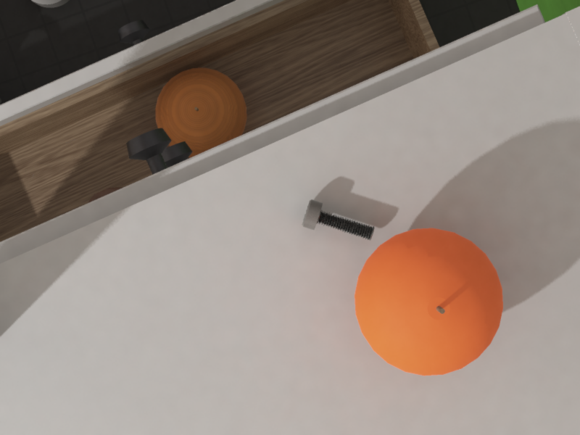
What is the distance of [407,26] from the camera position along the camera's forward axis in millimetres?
846

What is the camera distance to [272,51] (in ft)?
2.886

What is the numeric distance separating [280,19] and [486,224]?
0.378 meters

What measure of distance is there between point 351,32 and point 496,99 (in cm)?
39.0

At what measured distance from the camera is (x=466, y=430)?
51.1 cm

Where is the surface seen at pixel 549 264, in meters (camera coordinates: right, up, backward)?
(0.139, -0.025, -0.509)

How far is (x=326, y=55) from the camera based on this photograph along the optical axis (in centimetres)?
88.0

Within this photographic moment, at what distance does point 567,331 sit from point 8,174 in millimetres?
561

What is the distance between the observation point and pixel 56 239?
509 mm

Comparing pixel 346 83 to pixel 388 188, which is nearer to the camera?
pixel 388 188

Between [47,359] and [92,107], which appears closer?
[47,359]

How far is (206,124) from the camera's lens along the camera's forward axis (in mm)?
808

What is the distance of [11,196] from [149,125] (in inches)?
5.66

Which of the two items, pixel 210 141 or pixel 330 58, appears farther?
pixel 330 58

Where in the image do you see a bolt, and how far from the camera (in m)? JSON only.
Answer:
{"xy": [334, 221], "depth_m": 0.499}

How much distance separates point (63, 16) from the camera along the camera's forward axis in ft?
2.938

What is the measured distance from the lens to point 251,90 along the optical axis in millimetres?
880

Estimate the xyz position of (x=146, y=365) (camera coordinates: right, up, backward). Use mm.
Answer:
(-77, -79, -510)
